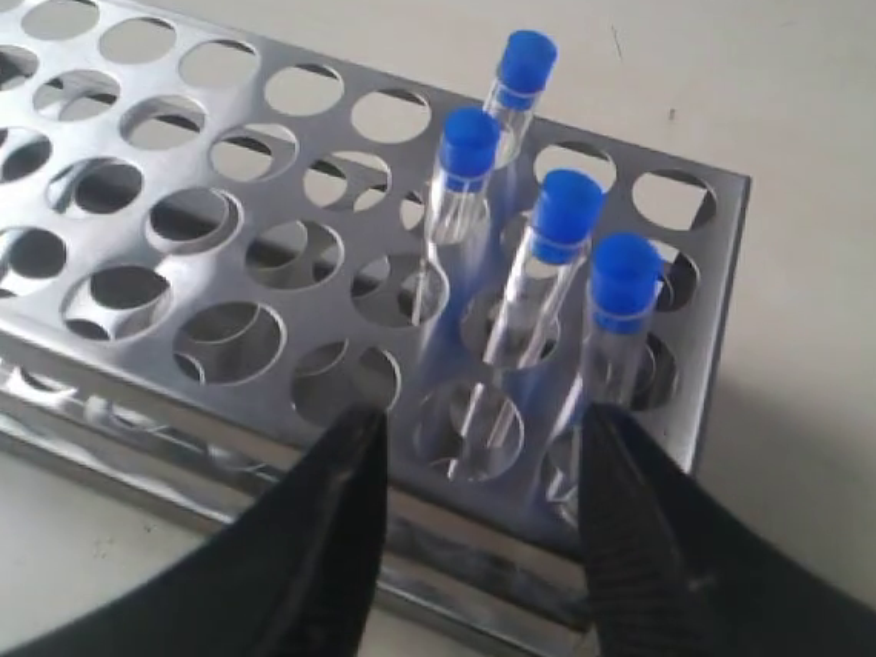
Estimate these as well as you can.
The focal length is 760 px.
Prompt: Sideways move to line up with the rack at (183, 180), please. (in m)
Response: 0.070 metres to the left

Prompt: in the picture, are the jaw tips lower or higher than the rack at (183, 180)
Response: Lower

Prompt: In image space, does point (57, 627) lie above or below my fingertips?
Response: Below

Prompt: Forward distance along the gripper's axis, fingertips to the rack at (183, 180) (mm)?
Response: Approximately 72 millimetres

